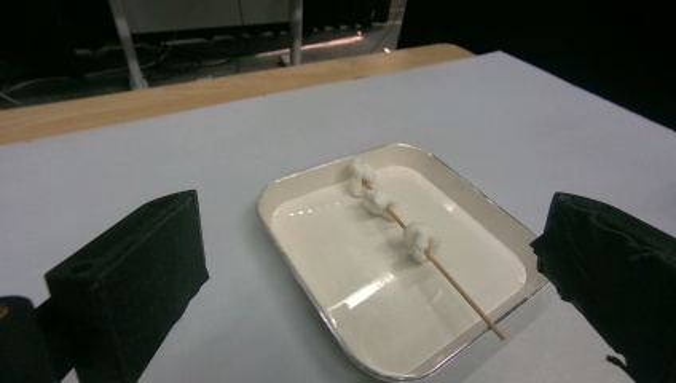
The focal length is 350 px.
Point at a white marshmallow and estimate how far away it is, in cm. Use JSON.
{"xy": [421, 240], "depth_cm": 21.1}
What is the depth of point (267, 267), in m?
0.209
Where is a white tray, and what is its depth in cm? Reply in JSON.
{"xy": [402, 323], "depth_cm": 19.0}
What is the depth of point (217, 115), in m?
0.324
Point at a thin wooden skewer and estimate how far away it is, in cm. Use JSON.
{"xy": [364, 182], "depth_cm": 27.1}
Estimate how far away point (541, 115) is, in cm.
39.2
